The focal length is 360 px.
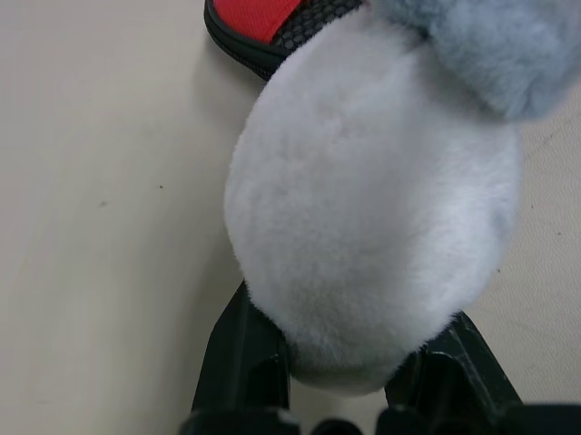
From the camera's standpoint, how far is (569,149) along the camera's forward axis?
0.11 meters

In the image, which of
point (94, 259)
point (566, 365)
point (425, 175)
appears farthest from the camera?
point (94, 259)

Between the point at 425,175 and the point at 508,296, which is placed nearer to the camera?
the point at 425,175

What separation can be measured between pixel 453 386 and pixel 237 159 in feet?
0.18

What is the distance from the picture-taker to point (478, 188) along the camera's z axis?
0.06 metres

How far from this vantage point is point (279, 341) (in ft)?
0.20

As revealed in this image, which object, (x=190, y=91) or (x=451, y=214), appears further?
(x=190, y=91)

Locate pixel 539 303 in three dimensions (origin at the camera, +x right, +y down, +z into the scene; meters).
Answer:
(0.073, 0.025, 0.104)

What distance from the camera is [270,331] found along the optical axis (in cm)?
6.3

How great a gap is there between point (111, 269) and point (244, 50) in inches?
3.86

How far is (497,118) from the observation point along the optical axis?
54 mm

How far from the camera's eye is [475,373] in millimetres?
59

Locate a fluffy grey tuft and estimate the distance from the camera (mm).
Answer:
(373, 208), 54 mm

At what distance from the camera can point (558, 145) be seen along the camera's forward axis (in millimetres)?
108

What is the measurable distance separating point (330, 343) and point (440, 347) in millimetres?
20

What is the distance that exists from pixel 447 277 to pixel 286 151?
3.3 cm

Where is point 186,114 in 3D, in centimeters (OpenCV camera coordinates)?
(-4.1, -4.1, 14.0)

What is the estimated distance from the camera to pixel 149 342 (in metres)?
0.12
